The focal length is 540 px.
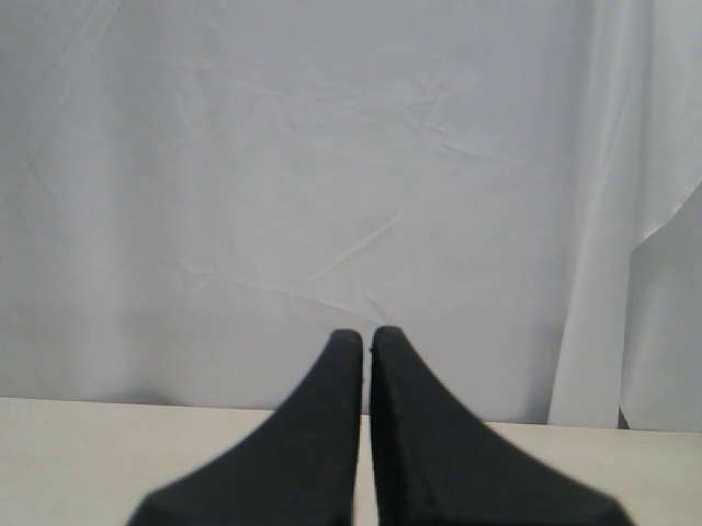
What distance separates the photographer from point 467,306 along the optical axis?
74.9 centimetres

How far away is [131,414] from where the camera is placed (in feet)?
2.347

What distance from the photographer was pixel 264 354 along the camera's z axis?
2.489 feet

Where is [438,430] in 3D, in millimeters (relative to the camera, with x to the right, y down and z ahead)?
(12, 26, 75)

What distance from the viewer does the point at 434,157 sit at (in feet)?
2.360

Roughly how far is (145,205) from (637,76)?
0.649 metres

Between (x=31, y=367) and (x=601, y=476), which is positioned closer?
(x=601, y=476)

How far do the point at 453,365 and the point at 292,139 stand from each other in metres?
0.382

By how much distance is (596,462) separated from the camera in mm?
655

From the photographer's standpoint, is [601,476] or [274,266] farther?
[274,266]

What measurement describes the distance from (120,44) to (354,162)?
32.9cm

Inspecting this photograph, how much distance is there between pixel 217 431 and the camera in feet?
2.249

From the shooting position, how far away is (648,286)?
28.35 inches

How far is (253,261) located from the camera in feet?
2.440

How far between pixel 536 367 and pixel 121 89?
2.186 feet

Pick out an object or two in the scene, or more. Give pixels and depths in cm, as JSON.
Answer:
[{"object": "wrinkled white curtain", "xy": [329, 164], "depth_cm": 72.2}, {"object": "pale bench", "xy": [66, 460], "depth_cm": 60.4}]

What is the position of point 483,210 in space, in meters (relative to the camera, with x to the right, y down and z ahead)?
(0.180, -0.041, 0.731)
